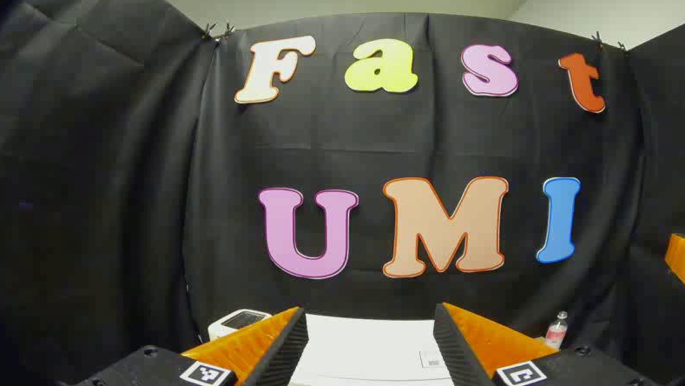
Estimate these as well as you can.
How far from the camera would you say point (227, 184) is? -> I'd say 82.5 centimeters.
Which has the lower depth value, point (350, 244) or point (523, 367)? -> I'd say point (523, 367).
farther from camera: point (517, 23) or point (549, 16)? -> That's point (549, 16).
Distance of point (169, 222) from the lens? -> Around 79.5 centimeters.
